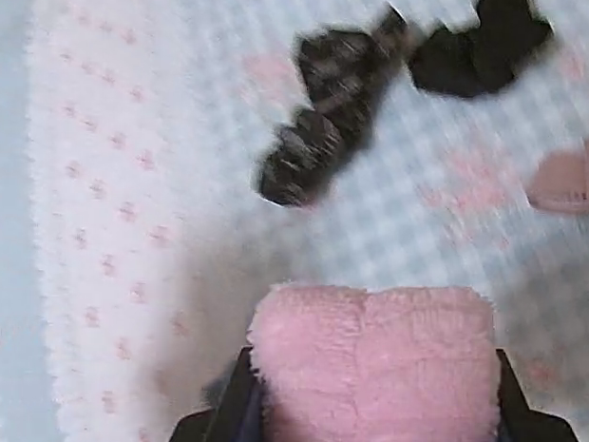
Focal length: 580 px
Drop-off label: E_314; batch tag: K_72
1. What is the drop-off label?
E_314
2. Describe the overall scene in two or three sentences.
A fuzzy pink item sits between the dark jaws of a gripper, above pale fabric with blue checks and pink floral prints. Two crumpled dark fabric items lie near the top, and part of another pink item shows at the right edge. The picture is somewhat blurry.
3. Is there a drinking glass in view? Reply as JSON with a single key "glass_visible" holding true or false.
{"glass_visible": false}
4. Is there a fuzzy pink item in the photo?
Yes, there is a fuzzy pink item at the bottom of the photo.
5. Hey, how wide's the plain black sock at (482, 44)?
4.2 cm.
